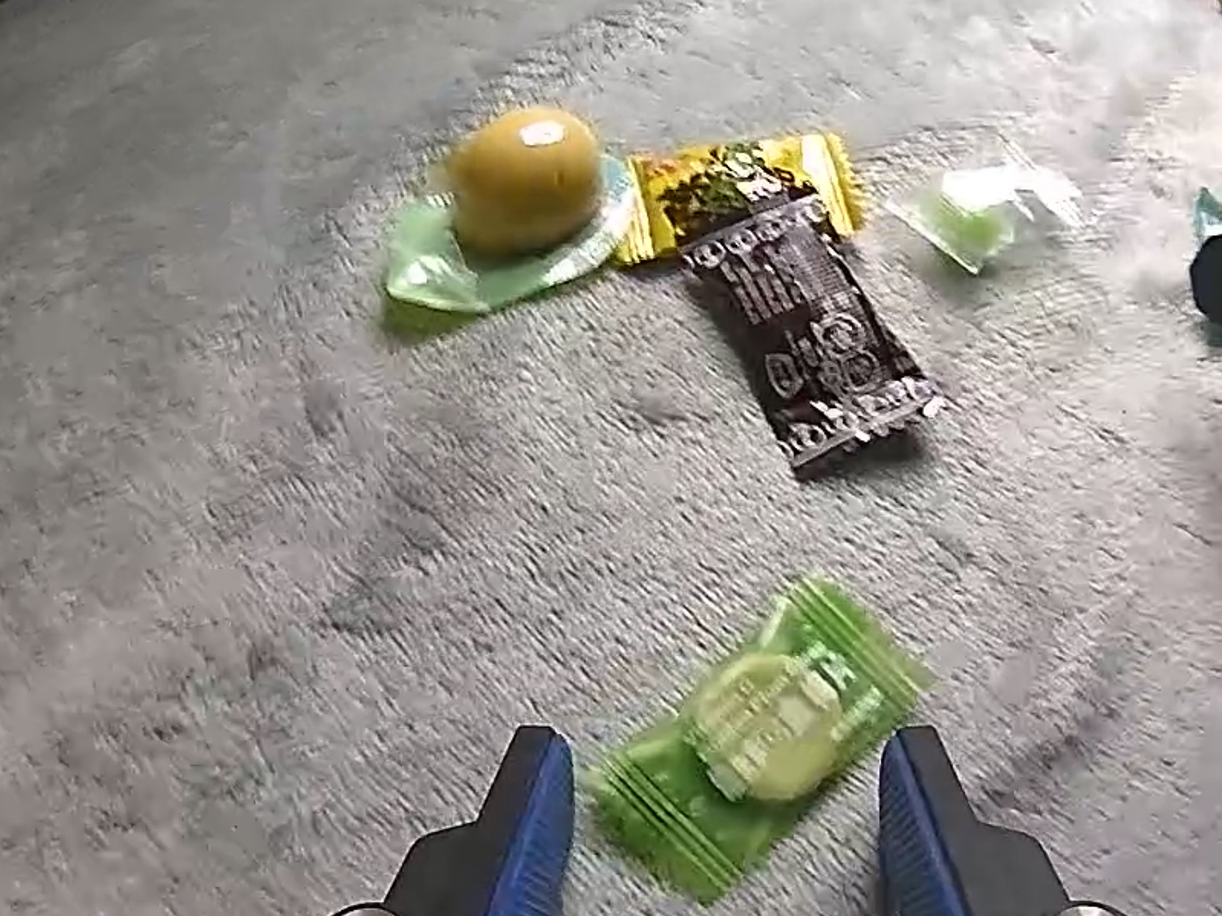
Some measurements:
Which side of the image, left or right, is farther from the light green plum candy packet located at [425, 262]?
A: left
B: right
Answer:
B
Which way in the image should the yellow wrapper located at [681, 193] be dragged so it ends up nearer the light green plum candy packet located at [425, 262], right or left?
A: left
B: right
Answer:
A
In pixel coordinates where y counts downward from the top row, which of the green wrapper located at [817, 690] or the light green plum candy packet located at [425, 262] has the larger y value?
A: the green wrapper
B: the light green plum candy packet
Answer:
A
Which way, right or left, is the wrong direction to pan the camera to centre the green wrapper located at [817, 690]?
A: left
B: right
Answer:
A
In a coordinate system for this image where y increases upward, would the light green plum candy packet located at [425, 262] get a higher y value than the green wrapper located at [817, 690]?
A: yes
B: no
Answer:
A
